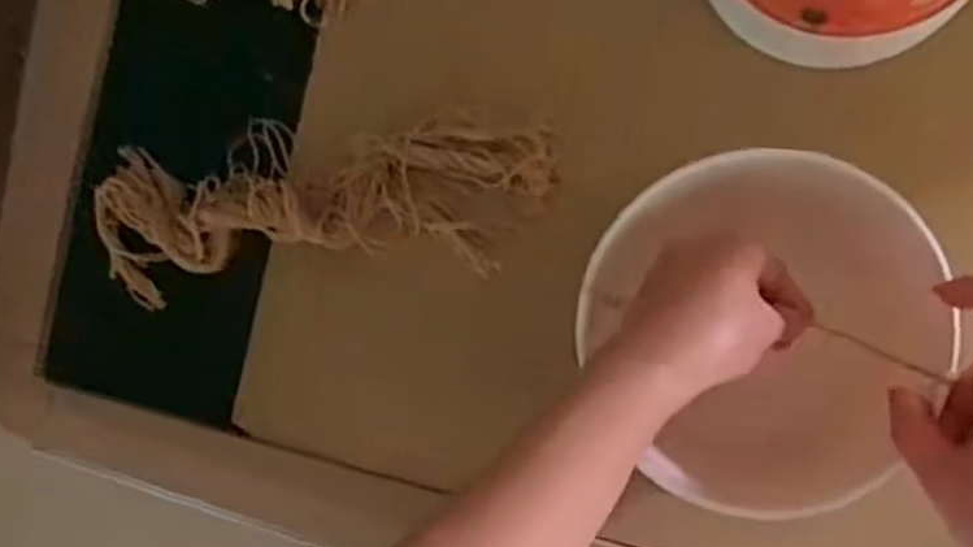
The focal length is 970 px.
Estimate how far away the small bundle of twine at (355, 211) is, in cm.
58.4
